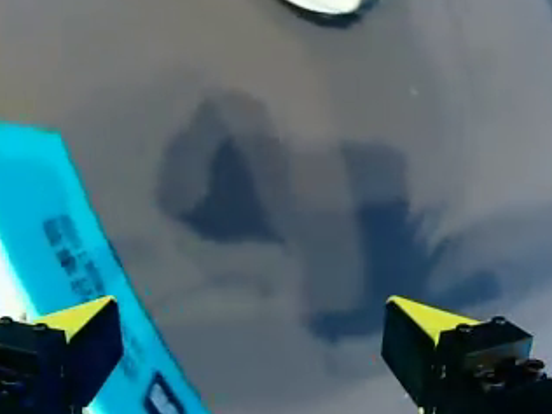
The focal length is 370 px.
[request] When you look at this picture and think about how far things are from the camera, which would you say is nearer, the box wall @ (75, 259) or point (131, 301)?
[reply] box wall @ (75, 259)
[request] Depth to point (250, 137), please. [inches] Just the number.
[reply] 12.4
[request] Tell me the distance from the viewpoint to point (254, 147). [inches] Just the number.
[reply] 12.4
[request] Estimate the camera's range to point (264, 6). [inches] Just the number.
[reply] 11.8
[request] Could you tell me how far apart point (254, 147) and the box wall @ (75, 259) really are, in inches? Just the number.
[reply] 6.9
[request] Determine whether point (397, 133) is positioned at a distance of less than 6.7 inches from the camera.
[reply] No
